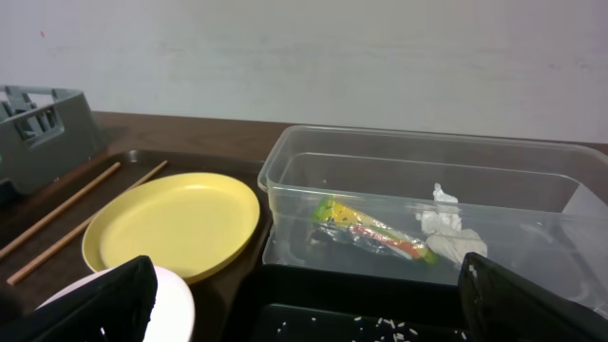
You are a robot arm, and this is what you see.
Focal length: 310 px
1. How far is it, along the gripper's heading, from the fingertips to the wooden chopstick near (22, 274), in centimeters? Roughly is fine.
approximately 15 centimeters
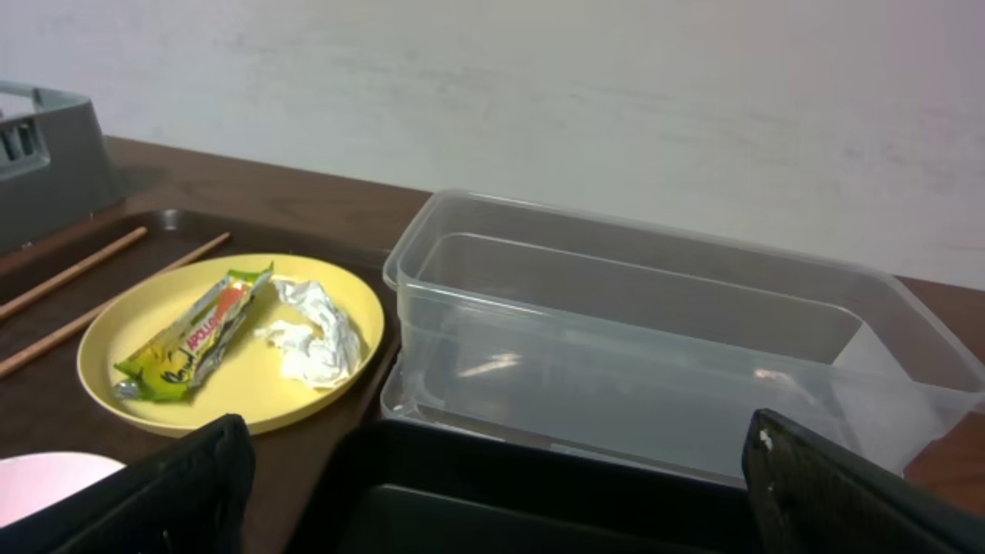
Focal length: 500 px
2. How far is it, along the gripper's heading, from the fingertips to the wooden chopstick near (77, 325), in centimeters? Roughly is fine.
approximately 22 centimeters
